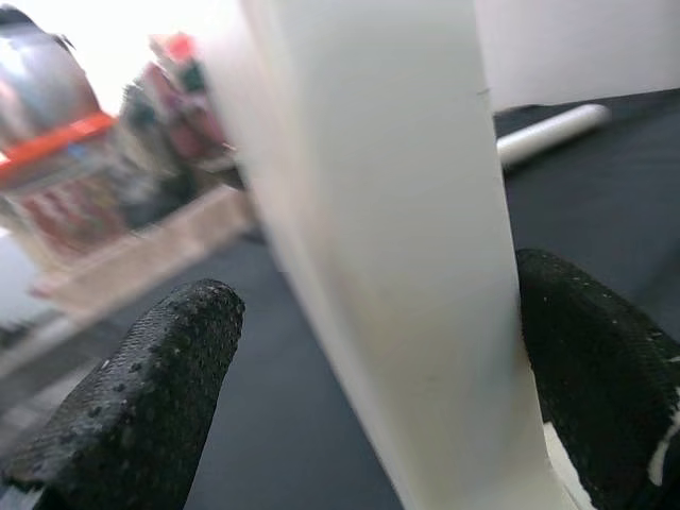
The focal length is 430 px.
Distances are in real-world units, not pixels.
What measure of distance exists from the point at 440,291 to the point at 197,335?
45 mm

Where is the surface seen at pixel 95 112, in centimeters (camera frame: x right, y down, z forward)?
(-61.4, -34.2, 105.9)

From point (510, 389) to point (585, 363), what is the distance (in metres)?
0.020

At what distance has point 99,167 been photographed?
1014mm

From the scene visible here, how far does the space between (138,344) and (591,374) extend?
0.238 feet

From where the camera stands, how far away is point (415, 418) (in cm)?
8.6

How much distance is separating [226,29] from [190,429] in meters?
0.074

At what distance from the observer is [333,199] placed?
0.070 metres

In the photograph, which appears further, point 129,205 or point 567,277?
point 129,205

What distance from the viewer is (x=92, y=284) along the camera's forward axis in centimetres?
101.1

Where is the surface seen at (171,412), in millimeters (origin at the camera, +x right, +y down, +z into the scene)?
(-27, 25, 66)

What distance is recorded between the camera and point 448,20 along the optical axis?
6.6cm

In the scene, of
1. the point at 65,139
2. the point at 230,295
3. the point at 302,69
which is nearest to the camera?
the point at 302,69

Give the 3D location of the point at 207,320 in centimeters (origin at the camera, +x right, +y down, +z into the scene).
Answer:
(-2.7, 1.3, 8.4)

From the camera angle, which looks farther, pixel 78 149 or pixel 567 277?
pixel 78 149

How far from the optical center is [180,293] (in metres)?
0.086

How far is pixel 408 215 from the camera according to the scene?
0.073m

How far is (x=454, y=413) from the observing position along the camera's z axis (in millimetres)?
87

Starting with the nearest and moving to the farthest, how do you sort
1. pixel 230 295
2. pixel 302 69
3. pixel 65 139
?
pixel 302 69 < pixel 230 295 < pixel 65 139

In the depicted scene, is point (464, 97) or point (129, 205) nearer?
point (464, 97)

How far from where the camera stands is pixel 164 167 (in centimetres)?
110.4
